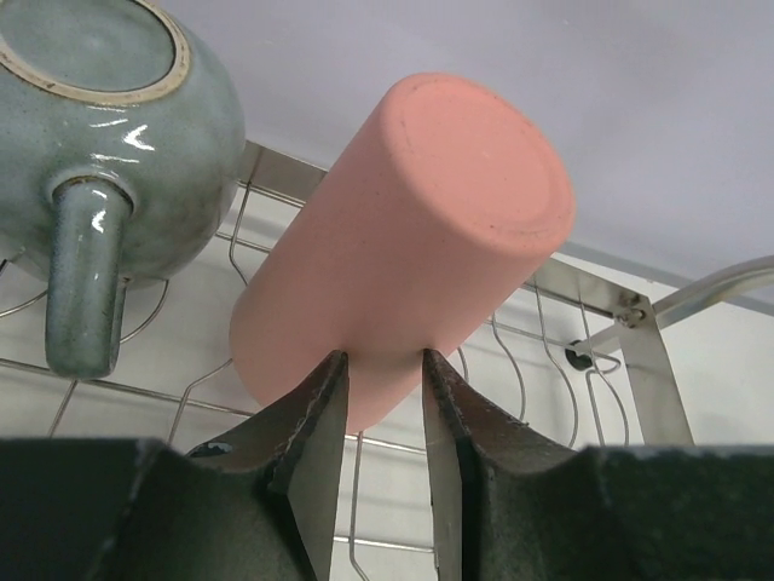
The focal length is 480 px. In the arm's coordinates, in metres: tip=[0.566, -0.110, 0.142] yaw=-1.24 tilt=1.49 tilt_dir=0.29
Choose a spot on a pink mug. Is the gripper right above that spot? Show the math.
Pink mug: at (444, 202)
Where the gripper would land: (387, 352)
Error right in the picture ≈ -0.015 m (measured parallel to the ground, though from here the point appears right of the landing spot)
Error up in the picture ≈ 0.006 m
Picture right, in the arm's axes = (cos(yaw), sin(yaw)) = (cos(-1.24), sin(-1.24)) = (0.325, -0.946)
Picture up, in the arm's axes = (-sin(yaw), cos(yaw)) = (0.946, 0.325)
Move = error right × picture right + error up × picture up = -0.015 × (0.325, -0.946) + 0.006 × (0.946, 0.325) = (0.001, 0.016) m
Target = tip + move = (0.566, -0.110) + (0.001, 0.016) = (0.567, -0.094) m
Length of the move = √(0.001² + 0.016²) = 0.016 m
Lined up (within 0.02 m)? 0.016 < 0.02, so yes
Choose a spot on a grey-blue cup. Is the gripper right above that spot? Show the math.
Grey-blue cup: at (122, 120)
Where the gripper would land: (387, 352)
Error right in the picture ≈ -0.089 m
Error up in the picture ≈ 0.040 m
Picture right, in the arm's axes = (cos(yaw), sin(yaw)) = (cos(-1.24), sin(-1.24)) = (0.325, -0.946)
Picture up, in the arm's axes = (-sin(yaw), cos(yaw)) = (0.946, 0.325)
Move = error right × picture right + error up × picture up = -0.089 × (0.325, -0.946) + 0.040 × (0.946, 0.325) = (0.009, 0.097) m
Target = tip + move = (0.566, -0.110) + (0.009, 0.097) = (0.575, -0.013) m
Length of the move = √(0.009² + 0.097²) = 0.097 m
Lined up (within 0.02 m)? 0.097 ≥ 0.02, so no
